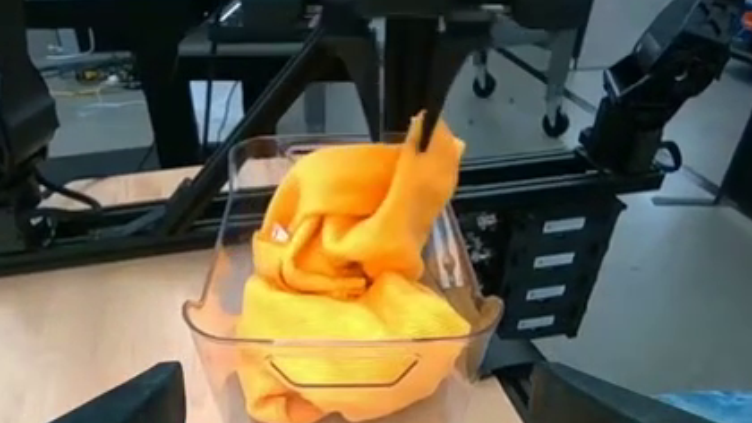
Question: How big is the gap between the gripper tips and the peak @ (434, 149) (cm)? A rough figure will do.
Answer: 27 centimeters

